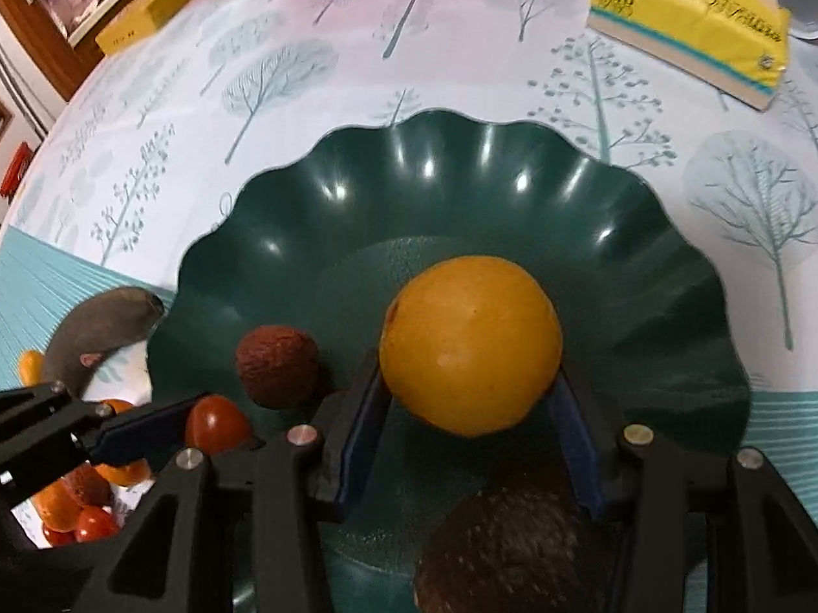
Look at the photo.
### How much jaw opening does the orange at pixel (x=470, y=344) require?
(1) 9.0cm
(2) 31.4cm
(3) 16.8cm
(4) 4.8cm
(4)

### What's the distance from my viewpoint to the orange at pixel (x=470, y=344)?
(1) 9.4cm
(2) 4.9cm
(1)

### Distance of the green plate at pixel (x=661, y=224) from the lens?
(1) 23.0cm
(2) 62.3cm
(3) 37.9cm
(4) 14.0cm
(4)

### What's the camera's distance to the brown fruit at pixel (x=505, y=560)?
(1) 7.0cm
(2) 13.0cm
(1)

